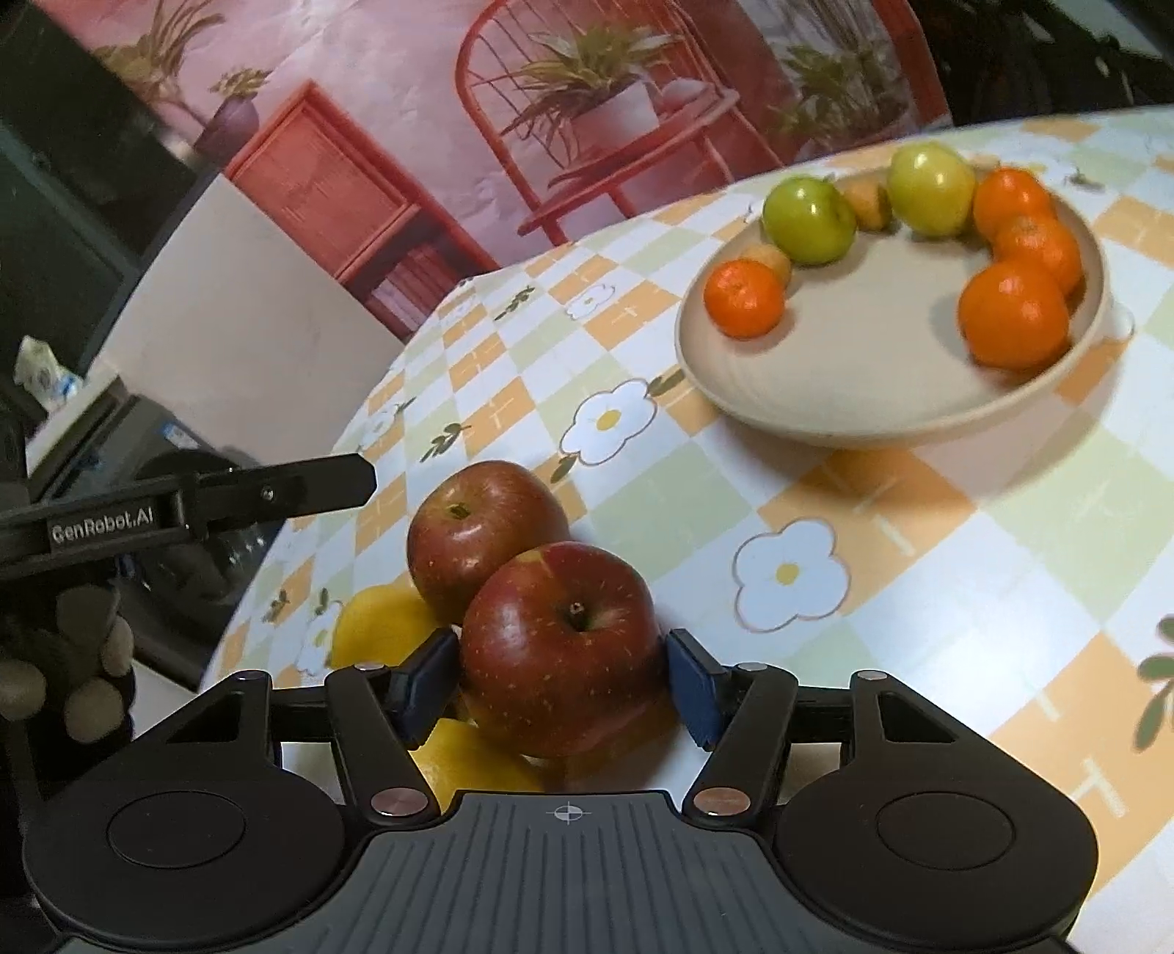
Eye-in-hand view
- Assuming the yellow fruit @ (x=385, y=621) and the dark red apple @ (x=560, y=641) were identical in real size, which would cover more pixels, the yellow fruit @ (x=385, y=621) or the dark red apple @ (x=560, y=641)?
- the dark red apple
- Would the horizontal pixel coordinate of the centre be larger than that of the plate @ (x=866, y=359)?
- no
